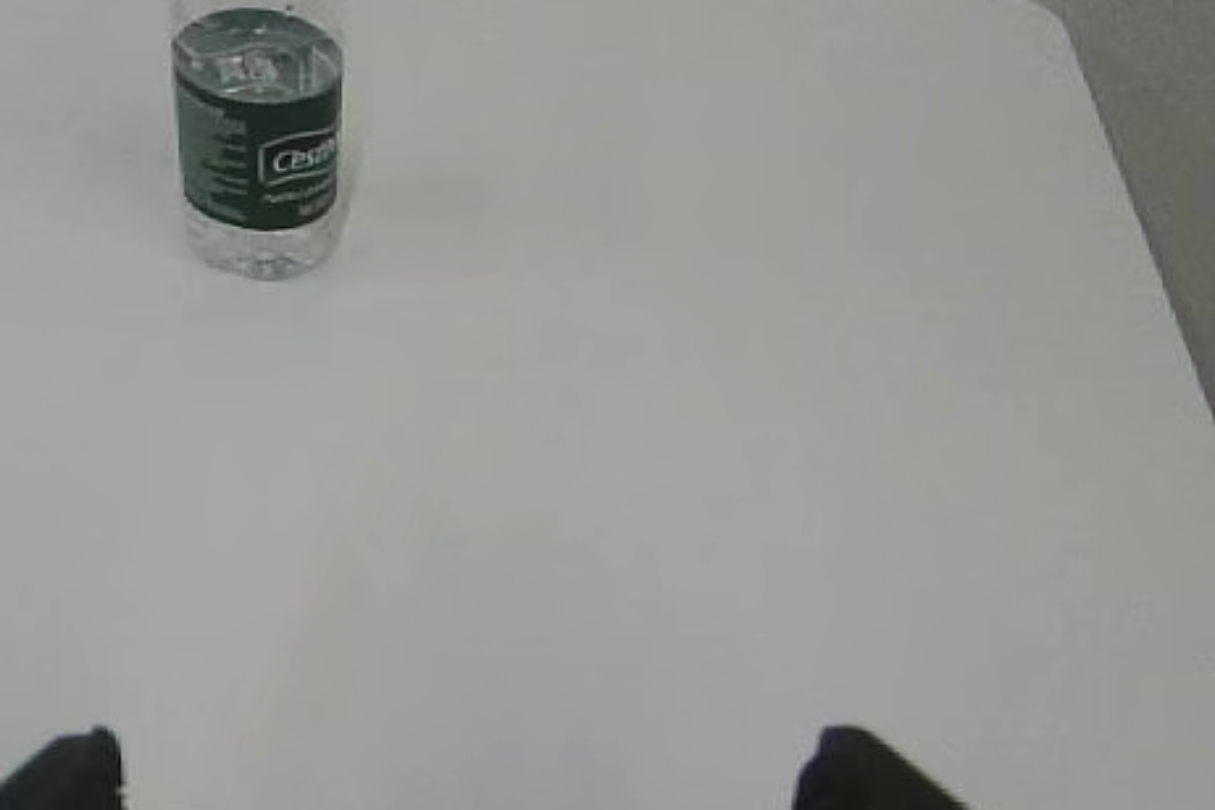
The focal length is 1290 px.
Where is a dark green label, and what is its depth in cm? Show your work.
Position in the image: (261, 161)
Endpoints: (180, 144), (337, 149)
Span in the image = sqrt((337 - 180)^2 + (149 - 144)^2) = 157 px
Actual span ≈ 5.5 cm
Depth = focal length * actual span / span in the image = 1290 * 5.5 / 157 = 45.2 cm
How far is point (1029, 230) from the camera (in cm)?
55.4
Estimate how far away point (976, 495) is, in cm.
45.4
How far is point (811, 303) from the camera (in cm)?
51.2
